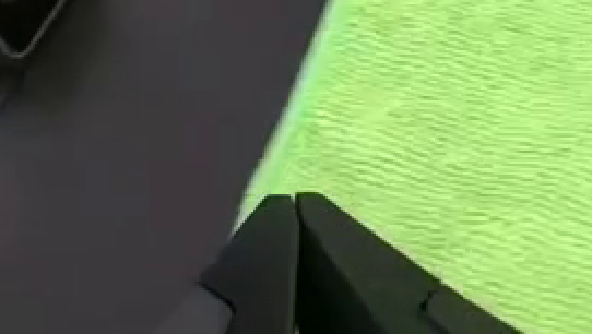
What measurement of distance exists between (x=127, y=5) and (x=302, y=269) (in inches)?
5.18

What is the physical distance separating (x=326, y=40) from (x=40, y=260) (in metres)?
0.09

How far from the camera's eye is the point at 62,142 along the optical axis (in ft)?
0.60

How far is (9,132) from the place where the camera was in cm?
18.3

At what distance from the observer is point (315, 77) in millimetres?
188

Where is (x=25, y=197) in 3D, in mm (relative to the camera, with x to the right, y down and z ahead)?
(-69, 8, 176)

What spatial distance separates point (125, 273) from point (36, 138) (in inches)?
1.77

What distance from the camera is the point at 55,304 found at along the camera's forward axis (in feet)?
0.55

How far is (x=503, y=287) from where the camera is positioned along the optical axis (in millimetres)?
168

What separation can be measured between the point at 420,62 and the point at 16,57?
10.6 centimetres

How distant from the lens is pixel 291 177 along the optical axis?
0.18 m

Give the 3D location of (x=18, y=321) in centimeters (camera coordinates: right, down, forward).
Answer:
(-6.5, 3.6, 16.5)

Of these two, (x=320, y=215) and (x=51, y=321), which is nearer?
(x=320, y=215)

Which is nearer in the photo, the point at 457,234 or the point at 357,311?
the point at 357,311

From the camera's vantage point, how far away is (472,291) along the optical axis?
0.17 m

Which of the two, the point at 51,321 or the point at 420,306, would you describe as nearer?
the point at 420,306

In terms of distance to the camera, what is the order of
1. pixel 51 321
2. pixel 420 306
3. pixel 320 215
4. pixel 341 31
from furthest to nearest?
pixel 341 31 > pixel 51 321 > pixel 320 215 > pixel 420 306

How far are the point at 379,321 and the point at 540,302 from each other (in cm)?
10.9

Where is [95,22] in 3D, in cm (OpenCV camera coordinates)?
(-5.7, -4.1, 19.5)

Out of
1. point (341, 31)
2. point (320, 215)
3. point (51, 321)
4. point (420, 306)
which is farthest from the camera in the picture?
point (341, 31)

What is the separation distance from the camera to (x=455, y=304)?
0.241 ft

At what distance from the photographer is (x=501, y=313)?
0.17 m
